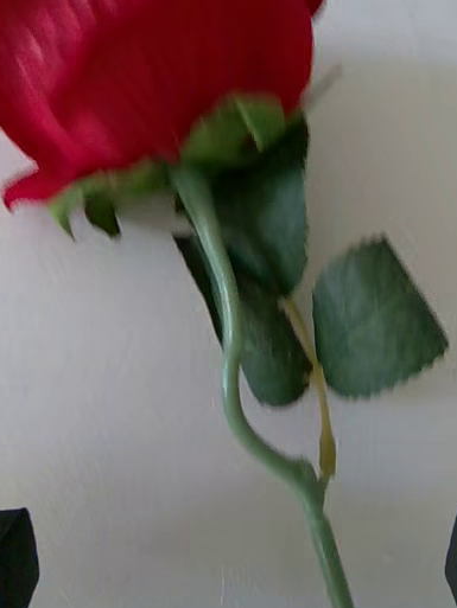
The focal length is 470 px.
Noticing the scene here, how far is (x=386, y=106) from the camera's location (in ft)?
0.529

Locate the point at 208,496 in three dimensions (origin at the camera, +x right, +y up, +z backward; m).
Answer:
(-0.005, -0.053, -0.129)

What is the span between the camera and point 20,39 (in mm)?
89

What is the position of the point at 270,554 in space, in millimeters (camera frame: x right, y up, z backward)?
(12, -70, -130)

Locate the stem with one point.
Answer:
[232, 389]

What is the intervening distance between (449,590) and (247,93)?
0.151 m

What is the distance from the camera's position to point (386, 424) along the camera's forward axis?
0.143 meters

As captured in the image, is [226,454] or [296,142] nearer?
[296,142]

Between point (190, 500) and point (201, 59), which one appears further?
point (190, 500)

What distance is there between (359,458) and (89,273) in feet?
0.315

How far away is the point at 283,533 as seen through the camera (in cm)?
13.2

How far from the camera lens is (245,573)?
0.128 meters

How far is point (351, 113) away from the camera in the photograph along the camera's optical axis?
0.518 ft

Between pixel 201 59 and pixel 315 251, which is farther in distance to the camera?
pixel 315 251

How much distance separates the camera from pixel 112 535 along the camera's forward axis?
0.123 m

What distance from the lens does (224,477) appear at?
0.131 meters
